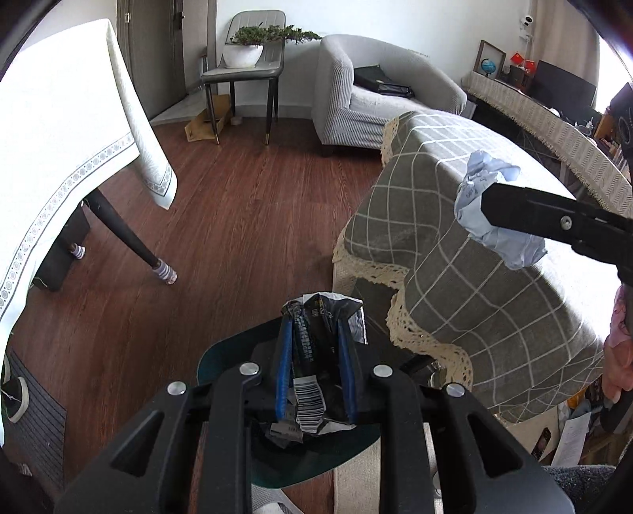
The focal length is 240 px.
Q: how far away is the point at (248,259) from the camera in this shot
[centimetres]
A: 74.0
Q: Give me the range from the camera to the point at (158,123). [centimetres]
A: 145.7
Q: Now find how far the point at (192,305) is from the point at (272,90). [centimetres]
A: 105.4
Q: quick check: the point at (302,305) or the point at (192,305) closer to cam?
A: point at (302,305)
